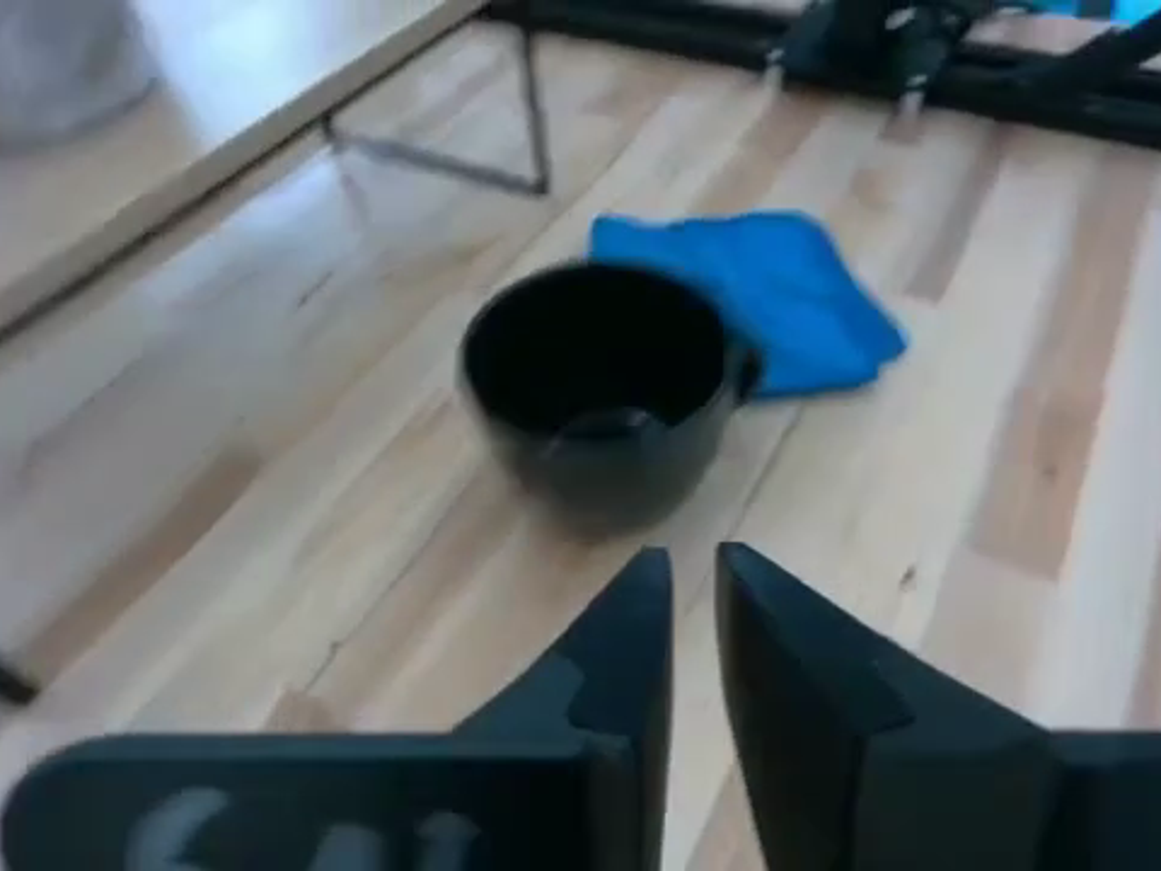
<question>Quick check: width of the black mug?
A) 2.1 inches B) 4.4 inches</question>
<answer>B</answer>
<question>Could you estimate how far the black mug is from the camera?
A) 3.7 inches B) 14.5 inches C) 9.2 inches D) 5.8 inches</question>
<answer>B</answer>
